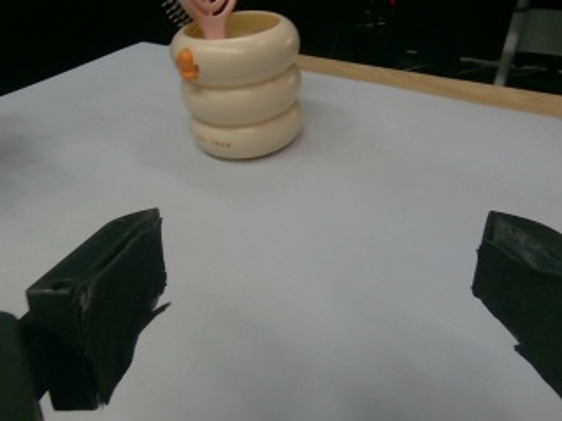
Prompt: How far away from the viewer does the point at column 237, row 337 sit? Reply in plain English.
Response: Looking through the camera, the point at column 237, row 337 is about 19.8 centimetres away.

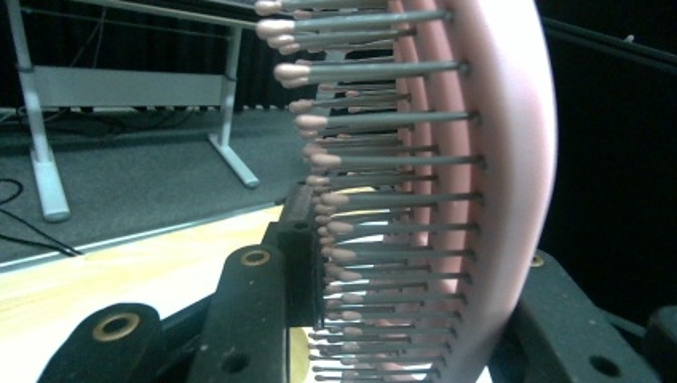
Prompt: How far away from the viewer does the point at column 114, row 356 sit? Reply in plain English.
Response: Looking through the camera, the point at column 114, row 356 is about 5.1 centimetres away.

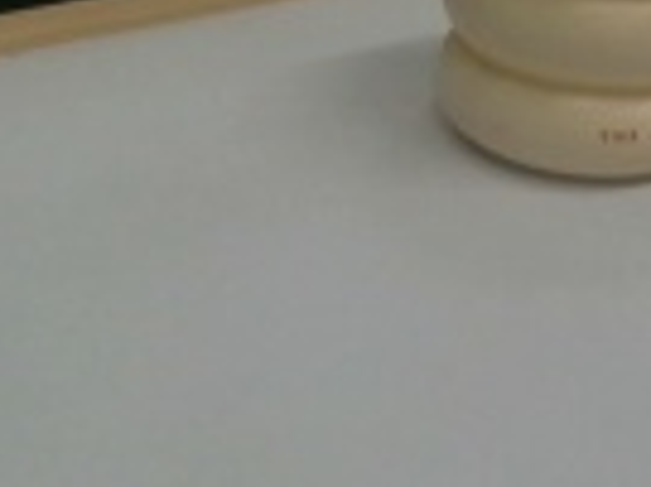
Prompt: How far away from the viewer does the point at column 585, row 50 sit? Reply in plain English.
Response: Looking through the camera, the point at column 585, row 50 is about 31.9 centimetres away.

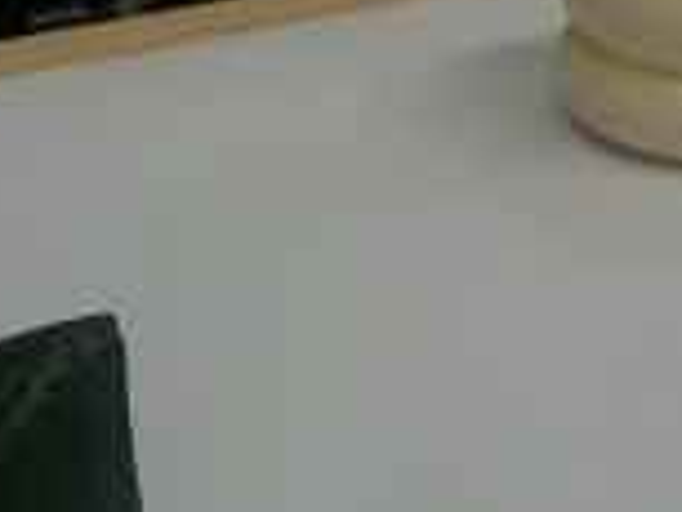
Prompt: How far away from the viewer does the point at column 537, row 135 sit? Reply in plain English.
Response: Looking through the camera, the point at column 537, row 135 is about 34.2 centimetres away.

